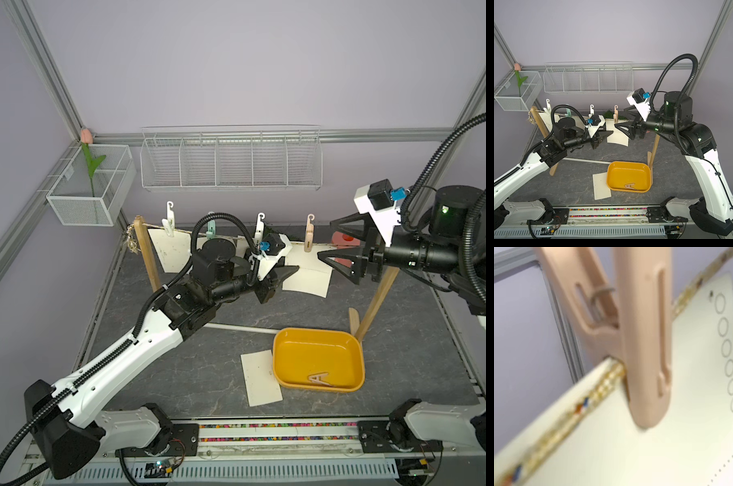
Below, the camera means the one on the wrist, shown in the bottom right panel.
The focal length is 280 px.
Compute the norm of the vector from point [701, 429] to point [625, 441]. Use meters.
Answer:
0.042 metres
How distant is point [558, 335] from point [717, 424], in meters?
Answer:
0.764 metres
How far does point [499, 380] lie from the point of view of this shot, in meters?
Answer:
0.674 metres
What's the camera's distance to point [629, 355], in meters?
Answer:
0.067 metres
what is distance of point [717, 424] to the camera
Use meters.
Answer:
0.109 metres
